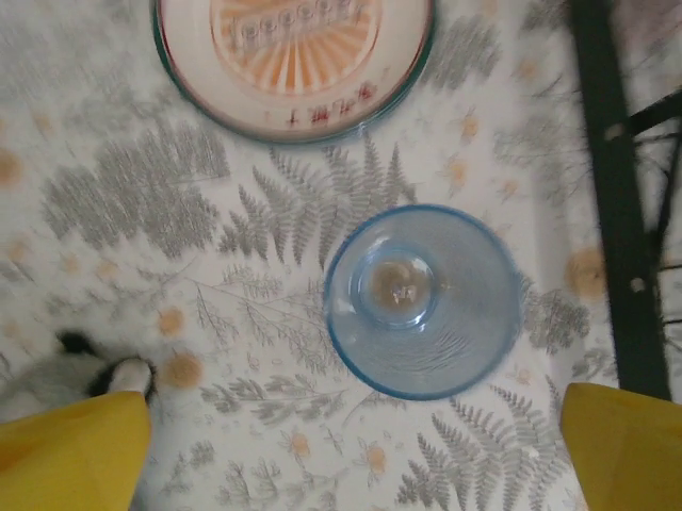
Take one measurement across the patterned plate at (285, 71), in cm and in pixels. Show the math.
Real size ≈ 17.5 cm
Edges: (167, 71), (420, 71)
Size in the image = 420 - 167 = 253 px
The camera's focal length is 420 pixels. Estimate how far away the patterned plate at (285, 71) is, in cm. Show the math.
Distance = focal length × real size / size in the image = 420 × 17.5 / 253 = 29.1 cm
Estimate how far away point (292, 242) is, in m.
0.318
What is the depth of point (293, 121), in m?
0.291
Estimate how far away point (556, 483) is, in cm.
30.2
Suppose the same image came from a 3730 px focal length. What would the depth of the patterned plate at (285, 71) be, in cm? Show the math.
Distance = focal length × real size / size in the image = 3730 × 17.5 / 253 = 258.0 cm
